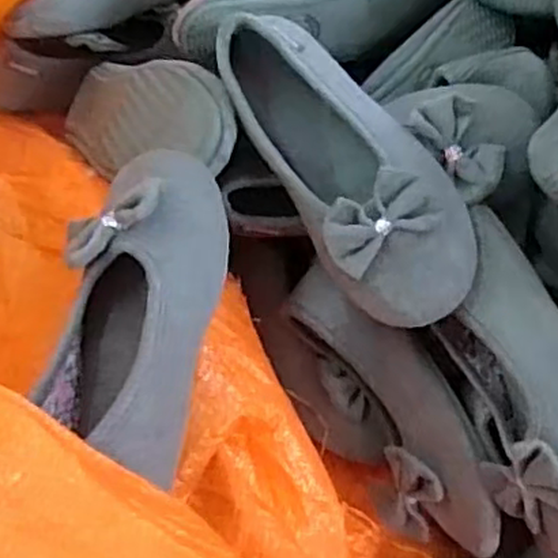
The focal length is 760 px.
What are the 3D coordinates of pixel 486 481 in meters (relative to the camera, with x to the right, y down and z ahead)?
(0.133, 0.129, 0.484)

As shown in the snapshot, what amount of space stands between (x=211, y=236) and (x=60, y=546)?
0.680 ft

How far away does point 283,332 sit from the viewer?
23.14 inches

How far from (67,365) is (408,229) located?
215 mm

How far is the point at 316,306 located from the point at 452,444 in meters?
0.131

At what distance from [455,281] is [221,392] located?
160 mm

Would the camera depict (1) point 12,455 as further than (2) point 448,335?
No

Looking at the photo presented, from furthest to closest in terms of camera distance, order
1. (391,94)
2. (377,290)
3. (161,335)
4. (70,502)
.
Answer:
1. (391,94)
2. (377,290)
3. (161,335)
4. (70,502)

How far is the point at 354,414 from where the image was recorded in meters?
0.559

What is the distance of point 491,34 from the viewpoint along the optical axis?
57.3 cm

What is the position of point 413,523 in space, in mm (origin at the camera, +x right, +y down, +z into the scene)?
(95, 173, 541)

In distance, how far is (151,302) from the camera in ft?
1.391

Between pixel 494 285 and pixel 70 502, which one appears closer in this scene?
pixel 70 502

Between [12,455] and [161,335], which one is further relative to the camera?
[161,335]

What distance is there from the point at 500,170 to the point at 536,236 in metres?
0.087

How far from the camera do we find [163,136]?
517 mm

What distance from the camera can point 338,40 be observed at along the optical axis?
56.8 cm

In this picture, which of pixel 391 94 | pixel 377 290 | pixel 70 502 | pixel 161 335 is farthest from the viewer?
pixel 391 94

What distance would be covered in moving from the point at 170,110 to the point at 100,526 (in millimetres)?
292

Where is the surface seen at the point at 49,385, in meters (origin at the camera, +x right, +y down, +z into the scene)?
(-0.126, 0.059, 0.430)

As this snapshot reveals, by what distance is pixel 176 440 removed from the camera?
0.419 meters

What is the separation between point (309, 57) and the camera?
0.487m

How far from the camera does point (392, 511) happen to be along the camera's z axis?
53.8cm
